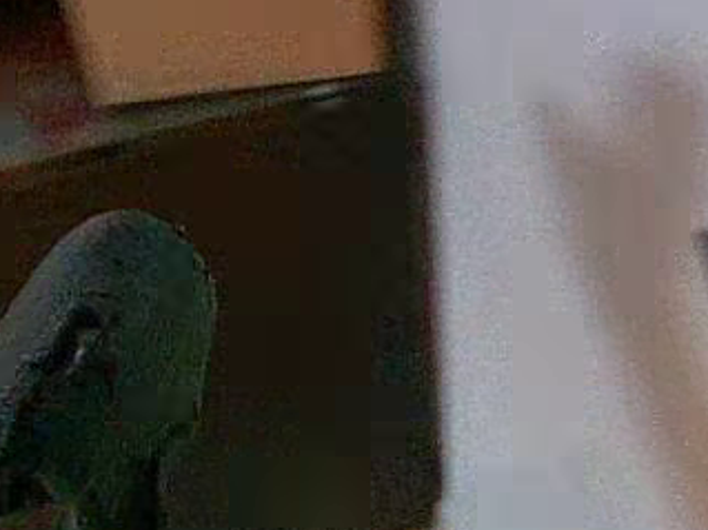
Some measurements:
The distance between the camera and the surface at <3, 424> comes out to 66mm.
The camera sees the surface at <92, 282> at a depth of 80mm.
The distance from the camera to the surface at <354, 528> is 927mm.
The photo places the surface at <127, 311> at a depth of 78mm.
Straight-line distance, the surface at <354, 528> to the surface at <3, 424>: 897mm.
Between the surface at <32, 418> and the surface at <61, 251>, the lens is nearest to the surface at <32, 418>.
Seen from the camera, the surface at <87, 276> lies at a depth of 82mm.
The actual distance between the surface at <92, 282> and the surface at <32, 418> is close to 16mm.
